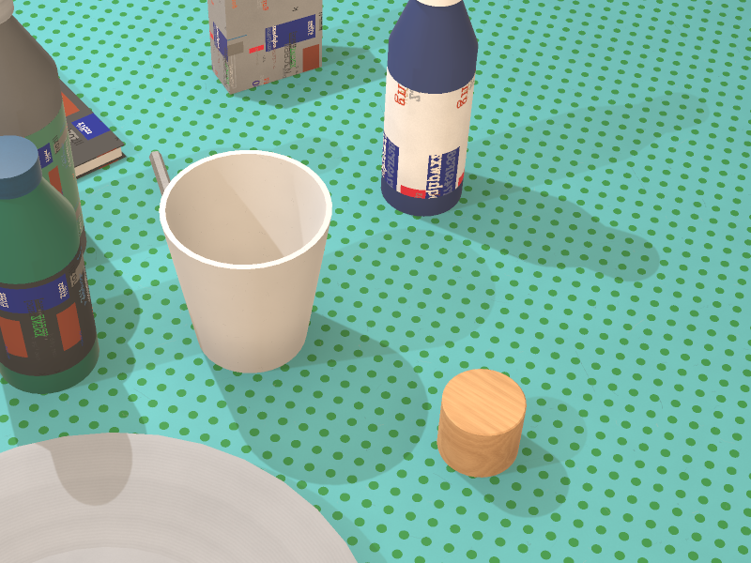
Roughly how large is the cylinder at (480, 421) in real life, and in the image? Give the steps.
Real size ≈ 5.4 cm
Edges: (470, 475), (490, 370)
Size in pixels = √((490 - 470)² + (475 - 370)²) = 107 px
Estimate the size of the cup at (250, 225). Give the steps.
Real size ≈ 11.5 cm
Edges: (227, 152), (292, 358)
Size in pixels = √((292 - 227)² + (358 - 152)²) = 216 px
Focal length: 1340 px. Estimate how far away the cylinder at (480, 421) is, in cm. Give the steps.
Depth = focal length × real size / size in pixels = 1340 × 5.4 / 107 = 67.6 cm
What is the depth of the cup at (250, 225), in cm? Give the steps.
Depth = focal length × real size / size in pixels = 1340 × 11.5 / 216 = 71.3 cm
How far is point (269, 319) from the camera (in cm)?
68.1
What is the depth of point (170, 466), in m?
0.656
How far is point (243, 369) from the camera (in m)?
0.716
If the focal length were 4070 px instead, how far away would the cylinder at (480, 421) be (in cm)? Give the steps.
Depth = focal length × real size / size in pixels = 4070 × 5.4 / 107 = 205.4 cm
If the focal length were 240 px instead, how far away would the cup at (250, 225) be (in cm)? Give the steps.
Depth = focal length × real size / size in pixels = 240 × 11.5 / 216 = 12.8 cm
